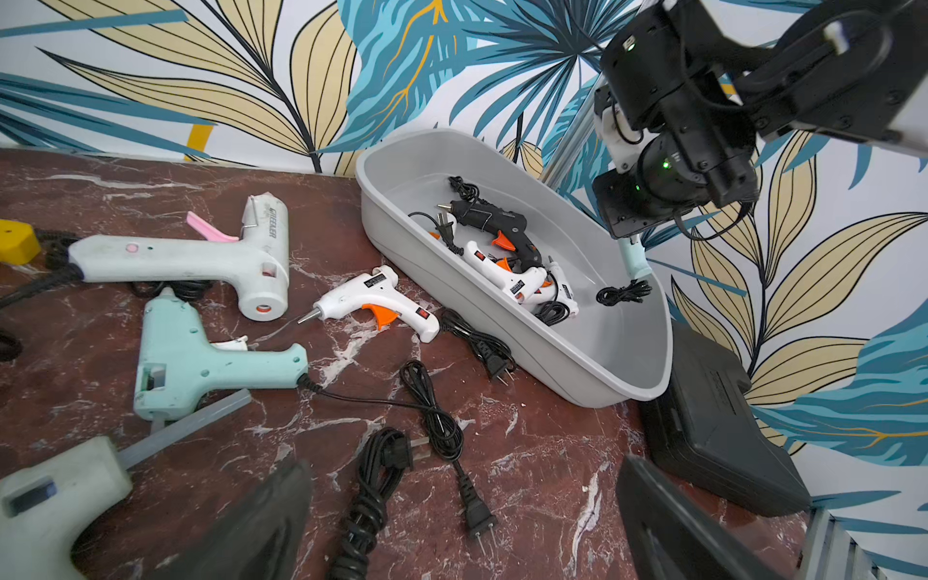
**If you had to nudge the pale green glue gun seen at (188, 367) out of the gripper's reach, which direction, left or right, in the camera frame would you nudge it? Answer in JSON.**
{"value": "left"}

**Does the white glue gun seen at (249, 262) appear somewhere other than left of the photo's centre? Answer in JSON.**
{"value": "no"}

